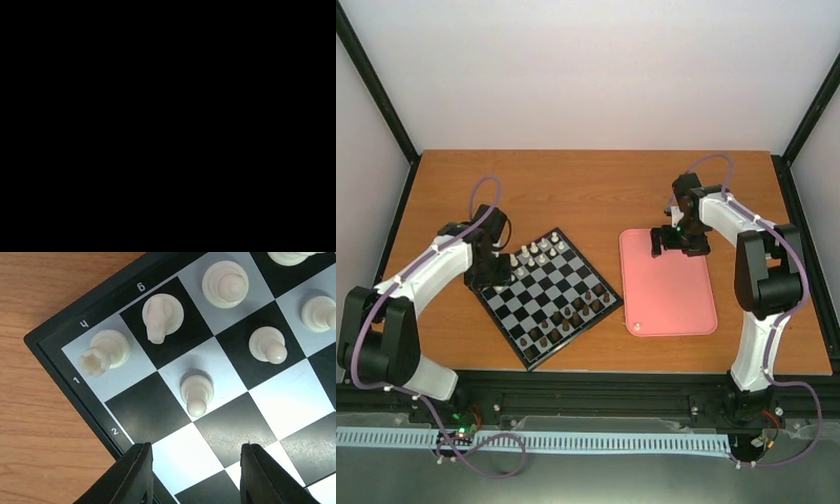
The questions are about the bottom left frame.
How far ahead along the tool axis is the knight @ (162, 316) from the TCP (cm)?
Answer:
2.8 cm
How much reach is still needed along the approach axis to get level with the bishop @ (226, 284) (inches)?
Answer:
1.0 in
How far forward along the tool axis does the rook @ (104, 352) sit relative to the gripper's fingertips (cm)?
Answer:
2.9 cm
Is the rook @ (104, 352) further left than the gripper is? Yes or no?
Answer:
Yes
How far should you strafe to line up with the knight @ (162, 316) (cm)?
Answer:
1.3 cm to the left
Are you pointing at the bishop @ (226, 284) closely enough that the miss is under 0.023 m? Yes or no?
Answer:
No
